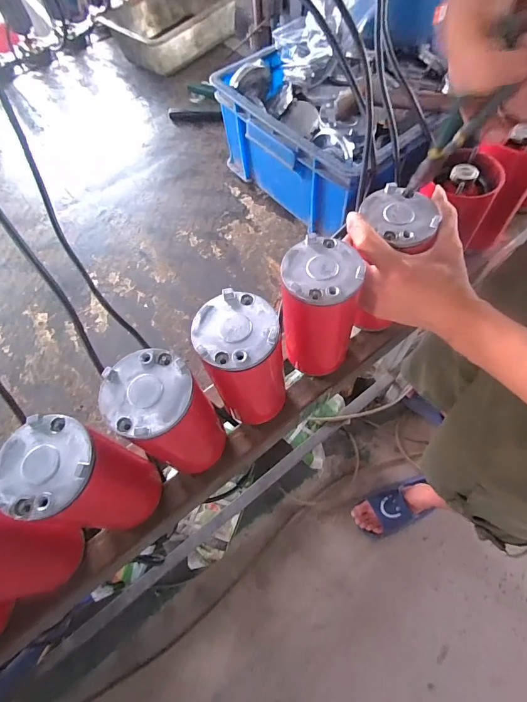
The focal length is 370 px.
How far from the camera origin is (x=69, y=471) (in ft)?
0.90

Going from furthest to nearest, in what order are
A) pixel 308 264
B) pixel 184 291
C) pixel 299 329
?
pixel 184 291
pixel 299 329
pixel 308 264

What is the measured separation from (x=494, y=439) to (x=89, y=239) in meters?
0.67

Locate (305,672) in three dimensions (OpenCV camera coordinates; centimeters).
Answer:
(11.1, 85.4, 98.8)

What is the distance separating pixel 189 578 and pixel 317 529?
0.41m

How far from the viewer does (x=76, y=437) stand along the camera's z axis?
28.8 cm

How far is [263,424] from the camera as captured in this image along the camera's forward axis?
0.46 m

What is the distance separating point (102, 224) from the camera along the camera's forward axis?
63.3 centimetres

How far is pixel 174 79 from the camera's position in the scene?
80.9 cm

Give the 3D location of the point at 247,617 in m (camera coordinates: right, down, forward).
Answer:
(-0.044, 0.732, 1.022)

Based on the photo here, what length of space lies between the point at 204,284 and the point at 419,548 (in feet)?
3.35

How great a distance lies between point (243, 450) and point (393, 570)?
93.1 cm

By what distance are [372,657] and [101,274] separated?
118.6 centimetres

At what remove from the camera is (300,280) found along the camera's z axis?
13.25 inches

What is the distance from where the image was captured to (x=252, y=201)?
630mm

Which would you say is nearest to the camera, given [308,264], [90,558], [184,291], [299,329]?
[308,264]

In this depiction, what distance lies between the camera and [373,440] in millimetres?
1225

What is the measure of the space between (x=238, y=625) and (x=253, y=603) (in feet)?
0.23

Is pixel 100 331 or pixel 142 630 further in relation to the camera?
pixel 142 630

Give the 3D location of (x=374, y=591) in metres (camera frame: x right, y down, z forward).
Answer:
(0.323, 0.697, 1.077)

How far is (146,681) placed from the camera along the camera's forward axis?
1035 millimetres

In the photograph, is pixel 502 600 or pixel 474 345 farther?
pixel 502 600

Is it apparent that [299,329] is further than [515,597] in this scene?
No
